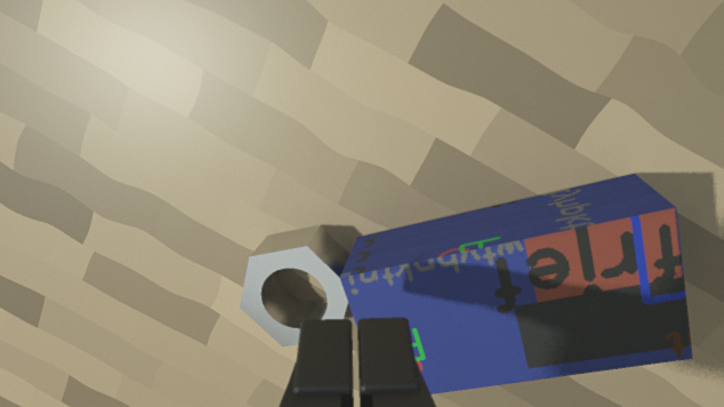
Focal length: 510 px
Sighting down the gripper, is the box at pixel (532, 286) within 2 centimeters of that line?
Options: No | Yes
No
Where does the spot at pixel (74, 7) sit laterally compared with the fingertips?
Options: 8 centimeters right | 8 centimeters left
8 centimeters left
What side-to-side motion aligns the claw with the spot at pixel (555, 0)?
Options: 5 centimeters left | 5 centimeters right
5 centimeters right
Closer to the TCP: the spot at pixel (257, 372) or the nut?
Options: the spot at pixel (257, 372) | the nut
the nut
